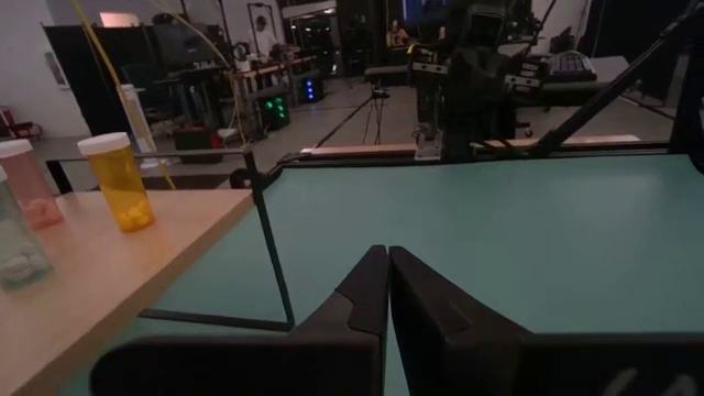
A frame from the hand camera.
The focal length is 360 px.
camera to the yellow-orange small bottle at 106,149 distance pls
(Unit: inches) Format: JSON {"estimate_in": 8.5}
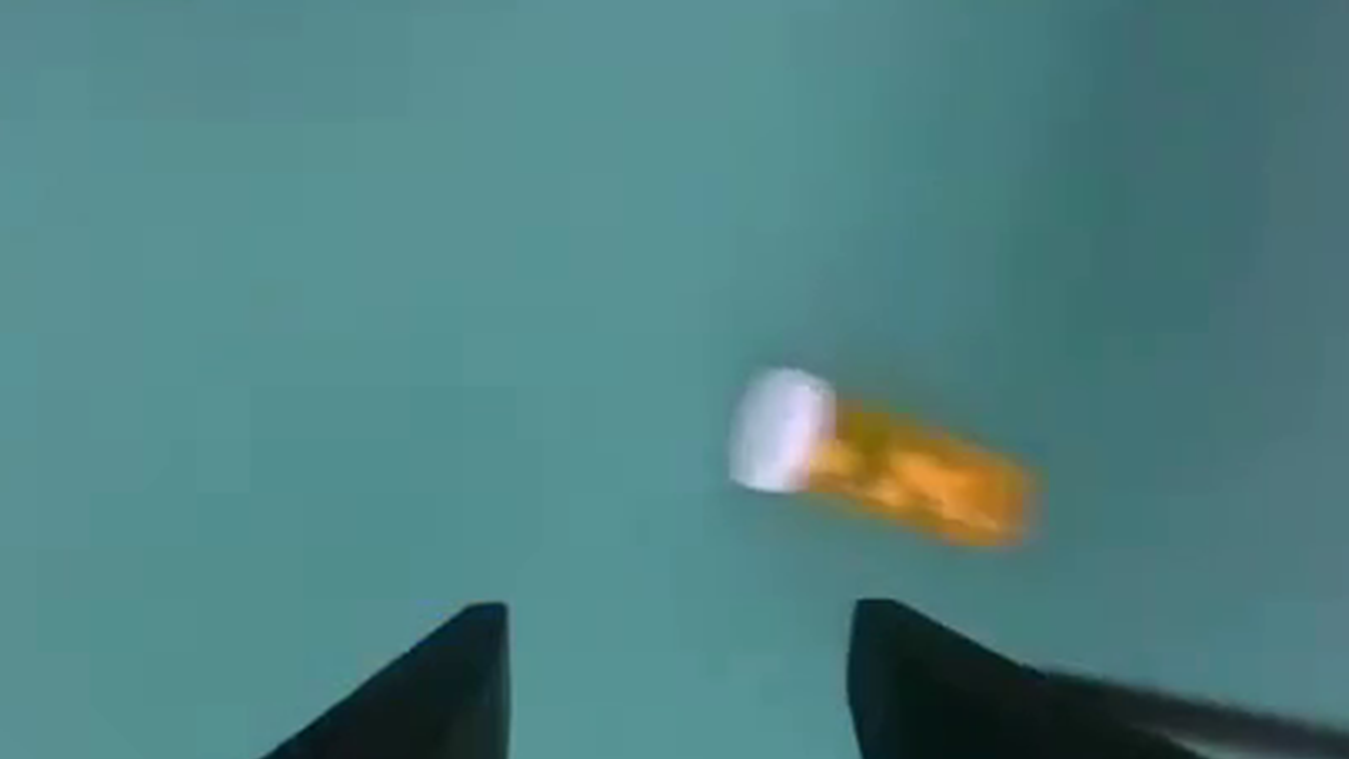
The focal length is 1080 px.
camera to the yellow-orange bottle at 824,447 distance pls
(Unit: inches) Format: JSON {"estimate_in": 9.9}
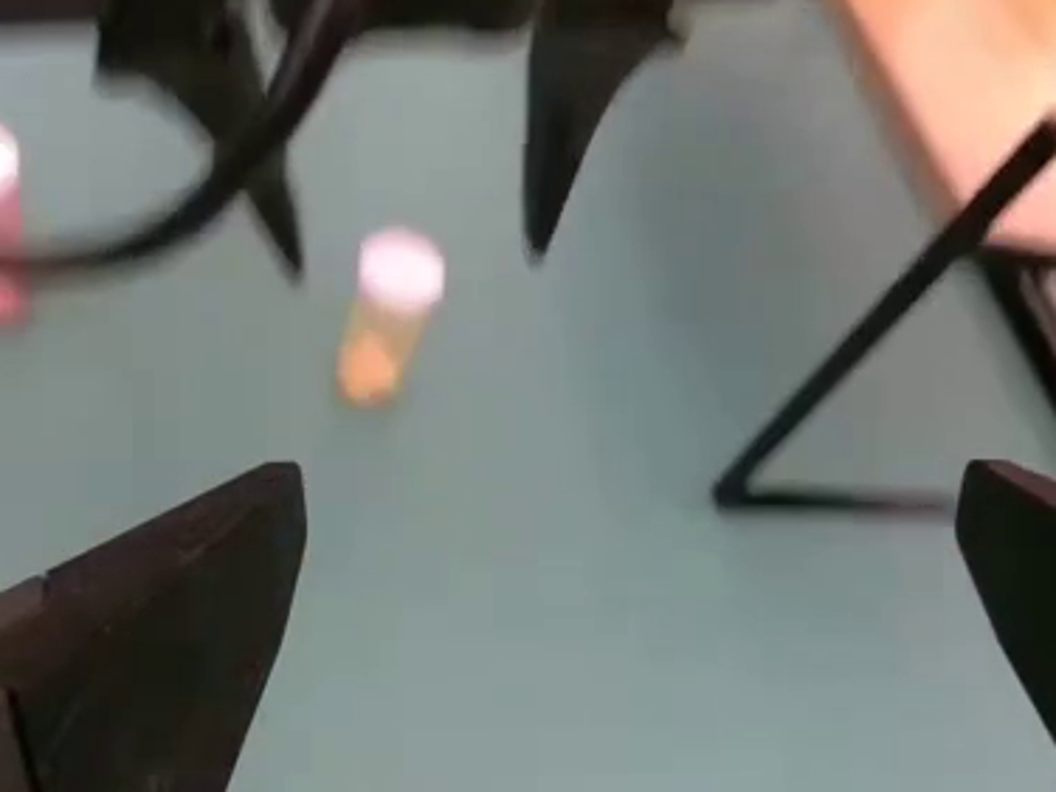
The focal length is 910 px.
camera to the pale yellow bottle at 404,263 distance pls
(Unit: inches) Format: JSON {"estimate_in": 11.1}
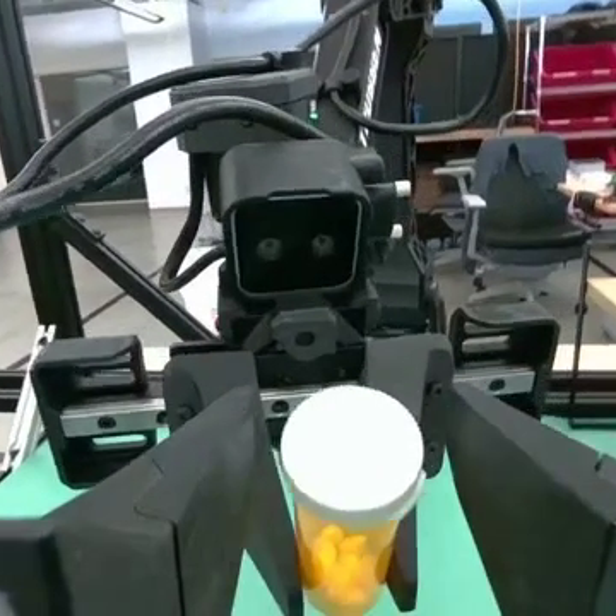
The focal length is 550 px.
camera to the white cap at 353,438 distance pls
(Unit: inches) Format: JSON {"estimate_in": 4.0}
